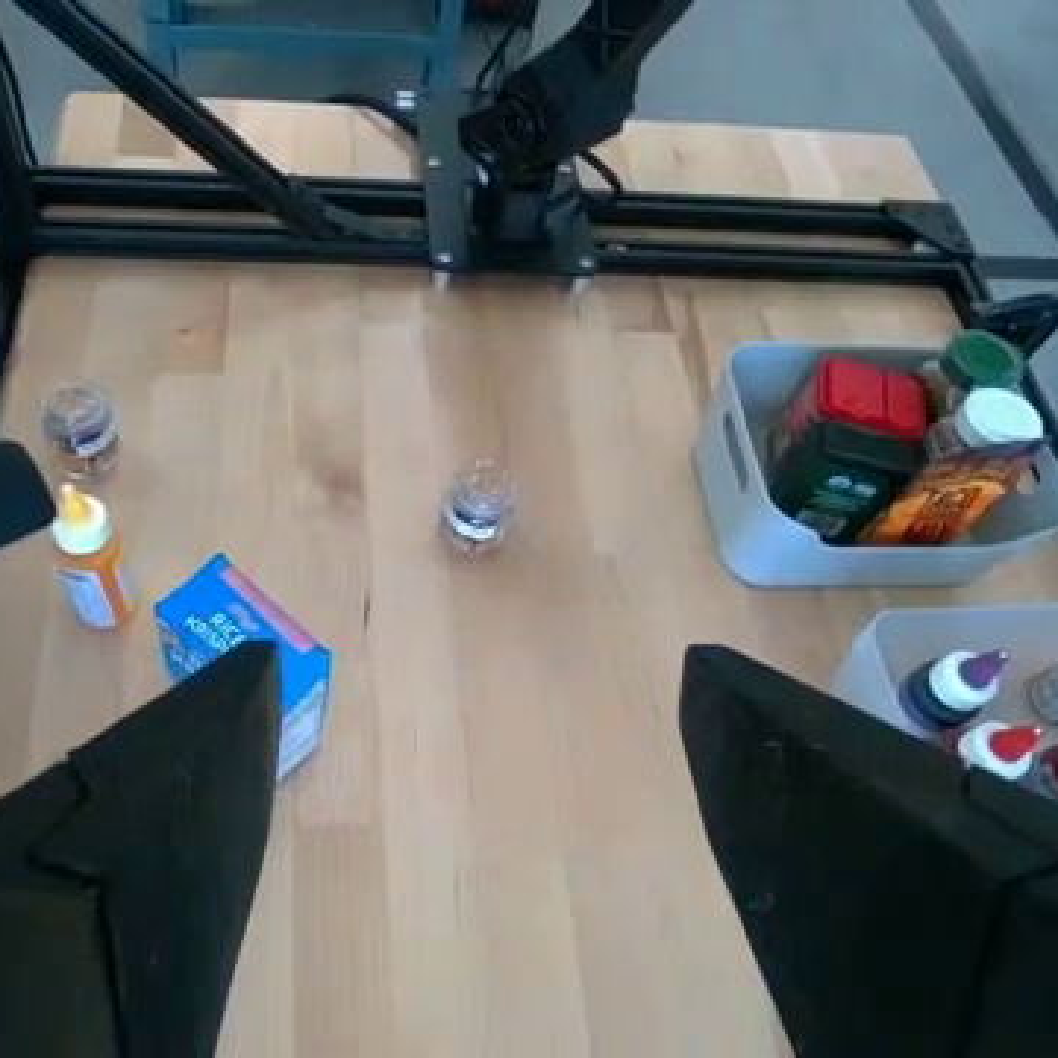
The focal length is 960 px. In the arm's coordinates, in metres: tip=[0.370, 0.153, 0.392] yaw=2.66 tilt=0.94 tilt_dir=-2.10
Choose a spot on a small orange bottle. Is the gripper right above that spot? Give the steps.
Small orange bottle: at (101, 592)
Where the gripper would land: (365, 1027)
Offset right in the image ≈ -0.148 m
Offset up in the image ≈ 0.201 m
Image right, in the arm's axes = (cos(yaw), sin(yaw)) = (cos(2.66), sin(2.66)) = (-0.886, 0.463)
Image up, in the arm's axes = (-sin(yaw), cos(yaw)) = (-0.463, -0.886)
Move = offset right * image right + offset up * image up = -0.148 * (-0.886, 0.463) + 0.201 * (-0.463, -0.886) = (0.038, -0.247) m
Target = tip + move = (0.370, 0.153) + (0.038, -0.247) = (0.408, -0.094) m
Length of the move = sqrt(0.038^2 + (-0.247)^2) = 0.250 m
Lined up (within 0.02 m)? 0.250 >= 0.02, so no
